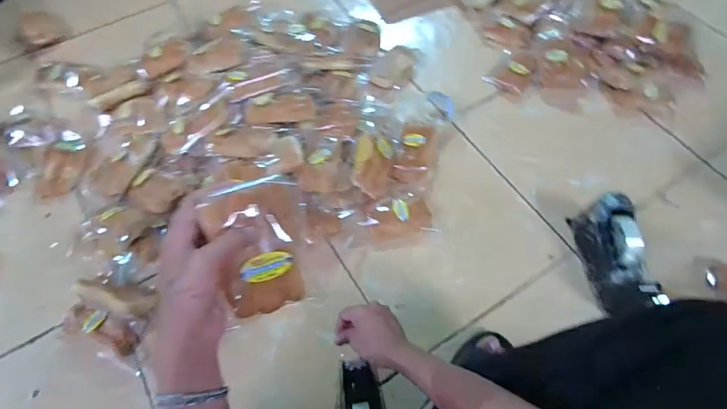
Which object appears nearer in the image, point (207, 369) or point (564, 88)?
point (207, 369)

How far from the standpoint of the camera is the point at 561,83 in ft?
3.448

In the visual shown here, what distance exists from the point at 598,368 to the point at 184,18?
1431mm

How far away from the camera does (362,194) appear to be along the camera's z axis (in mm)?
844

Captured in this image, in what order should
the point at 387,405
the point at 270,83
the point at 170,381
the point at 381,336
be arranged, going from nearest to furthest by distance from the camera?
the point at 170,381, the point at 381,336, the point at 387,405, the point at 270,83

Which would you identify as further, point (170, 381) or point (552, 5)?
point (552, 5)

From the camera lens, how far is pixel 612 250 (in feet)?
2.476

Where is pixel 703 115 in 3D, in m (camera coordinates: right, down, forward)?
(0.813, -0.213, 0.991)

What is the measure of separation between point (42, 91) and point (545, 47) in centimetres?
126.8

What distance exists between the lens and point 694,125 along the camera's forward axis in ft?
3.221

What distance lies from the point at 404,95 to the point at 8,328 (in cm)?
92.4

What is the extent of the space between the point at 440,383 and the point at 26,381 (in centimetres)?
74.3

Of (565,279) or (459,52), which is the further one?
(459,52)

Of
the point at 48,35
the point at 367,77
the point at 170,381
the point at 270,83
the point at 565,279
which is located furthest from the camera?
the point at 48,35

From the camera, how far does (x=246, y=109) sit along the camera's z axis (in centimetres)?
88.2

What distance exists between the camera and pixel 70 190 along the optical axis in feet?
3.076

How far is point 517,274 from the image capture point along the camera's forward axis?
79.9 cm

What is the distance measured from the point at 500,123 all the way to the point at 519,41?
25.4 centimetres

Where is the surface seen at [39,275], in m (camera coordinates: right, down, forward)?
(-0.633, 0.139, 0.809)

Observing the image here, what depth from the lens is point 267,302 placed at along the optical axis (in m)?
0.409

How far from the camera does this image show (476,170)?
91.3cm

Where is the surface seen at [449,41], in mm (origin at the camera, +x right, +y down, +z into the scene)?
(235, -445, 1127)

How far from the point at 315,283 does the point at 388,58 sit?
24.10 inches
